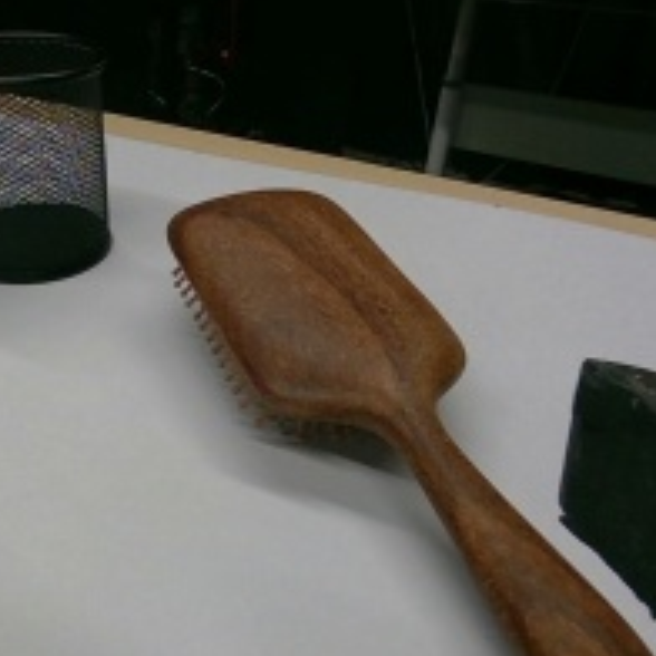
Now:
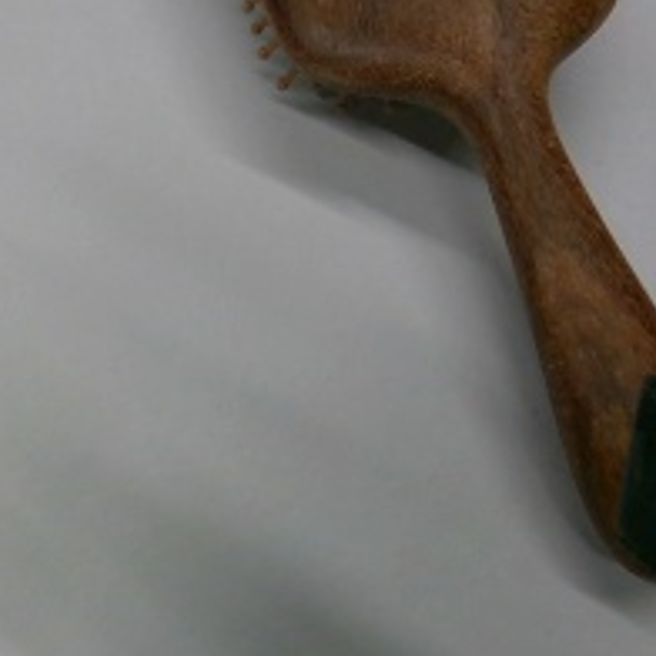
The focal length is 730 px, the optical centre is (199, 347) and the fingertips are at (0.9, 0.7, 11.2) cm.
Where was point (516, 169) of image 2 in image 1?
[427, 457]
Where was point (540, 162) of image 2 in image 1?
[442, 451]
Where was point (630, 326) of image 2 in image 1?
[531, 548]
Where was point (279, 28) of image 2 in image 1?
[254, 382]
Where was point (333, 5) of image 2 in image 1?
[288, 366]
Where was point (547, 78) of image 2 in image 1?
[434, 403]
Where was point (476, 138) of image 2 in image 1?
[397, 442]
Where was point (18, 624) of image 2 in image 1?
out of view
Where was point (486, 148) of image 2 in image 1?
[405, 448]
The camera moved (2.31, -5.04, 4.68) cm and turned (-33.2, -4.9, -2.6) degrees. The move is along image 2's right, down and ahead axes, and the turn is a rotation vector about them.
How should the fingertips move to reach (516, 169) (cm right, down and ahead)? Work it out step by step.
Match in image 1: (427, 457)
Lens distortion: small
Without the rotation = (427, 457) rotated by (33.2, 4.9, 2.6) degrees = (527, 22)
Parallax in y = 22 - 169 = -147 px
Pixels from centre = 22 - 347 = -325 px
Depth = (focal length × move down - pixels from centre × move ahead) / parallax = (730 × (-5.04) - (-325) × 4.68) / (-147) = (-3679.2 - (-1521)) / (-147) = -2158.2 / (-147) = 14.7 cm
Right of the camera = (x - centre x) × depth / focal length = (516 - 199) × 14.7 / 730 = 6.4 cm
Down from the camera = (y - centre y) × depth / focal length = (169 - 347) × 14.7 / 730 = -3.6 cm
From the fingertips = (right, down, depth) - fingertips = (6.4, -3.6, 14.7) - (0.9, 0.7, 11.2) = (5.5, -4.3, 3.5) cm
Between the fingers? no
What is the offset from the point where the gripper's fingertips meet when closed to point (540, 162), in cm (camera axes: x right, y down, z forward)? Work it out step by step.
Match in image 1: (442, 451)
Lens distortion: small
Without the rotation = (442, 451) rotated by (33.2, 4.9, 2.6) degrees = (546, 16)
Parallax in y = 16 - 162 = -146 px
Pixels from centre = 16 - 347 = -331 px
Depth = (focal length × move down - pixels from centre × move ahead) / parallax = (730 × (-5.04) - (-331) × 4.68) / (-146) = (-3679.2 - (-1549.08)) / (-146) = -2130.12 / (-146) = 14.6 cm
Right of the camera = (x - centre x) × depth / focal length = (540 - 199) × 14.6 / 730 = 6.8 cm
Down from the camera = (y - centre y) × depth / focal length = (162 - 347) × 14.6 / 730 = -3.7 cm
From the fingertips = (right, down, depth) - fingertips = (6.8, -3.7, 14.6) - (0.9, 0.7, 11.2) = (5.9, -4.4, 3.4) cm
Between the fingers? no
